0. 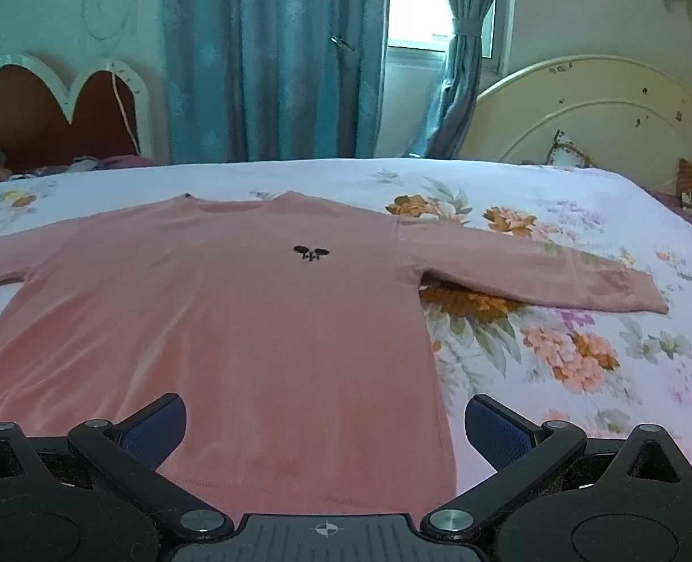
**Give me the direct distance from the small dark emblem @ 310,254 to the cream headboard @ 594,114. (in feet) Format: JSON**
{"estimate_ft": 5.5}

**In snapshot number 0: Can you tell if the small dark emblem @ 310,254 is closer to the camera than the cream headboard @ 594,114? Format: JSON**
{"estimate": true}

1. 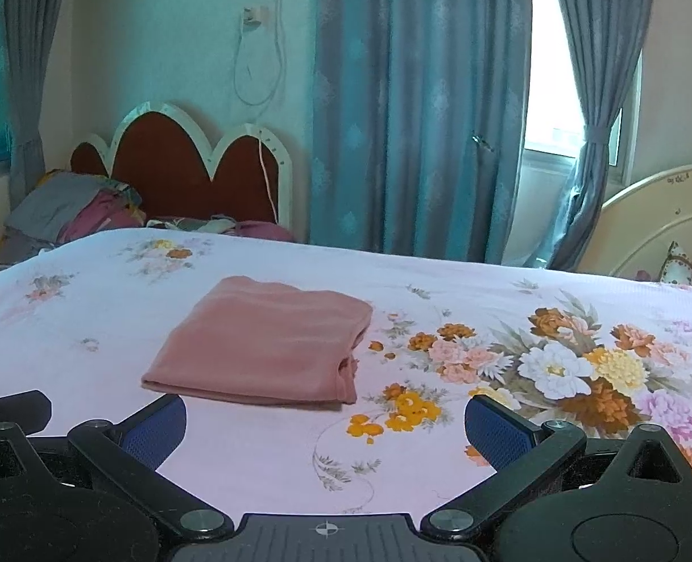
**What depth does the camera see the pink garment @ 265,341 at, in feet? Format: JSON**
{"estimate_ft": 1.9}

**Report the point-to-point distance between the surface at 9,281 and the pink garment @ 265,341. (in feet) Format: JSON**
{"estimate_ft": 2.1}

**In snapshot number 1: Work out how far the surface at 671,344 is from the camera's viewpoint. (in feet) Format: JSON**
{"estimate_ft": 2.0}

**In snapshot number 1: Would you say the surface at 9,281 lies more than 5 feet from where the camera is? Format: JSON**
{"estimate": false}

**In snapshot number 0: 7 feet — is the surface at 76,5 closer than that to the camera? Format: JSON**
{"estimate": true}

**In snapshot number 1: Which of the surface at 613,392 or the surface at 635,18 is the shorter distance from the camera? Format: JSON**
{"estimate": "surface at 613,392"}

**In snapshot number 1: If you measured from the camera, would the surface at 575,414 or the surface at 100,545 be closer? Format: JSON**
{"estimate": "surface at 100,545"}

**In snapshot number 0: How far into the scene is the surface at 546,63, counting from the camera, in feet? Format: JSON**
{"estimate_ft": 4.7}

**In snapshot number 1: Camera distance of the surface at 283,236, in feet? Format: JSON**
{"estimate_ft": 6.0}

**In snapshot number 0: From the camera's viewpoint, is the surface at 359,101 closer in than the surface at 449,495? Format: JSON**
{"estimate": false}

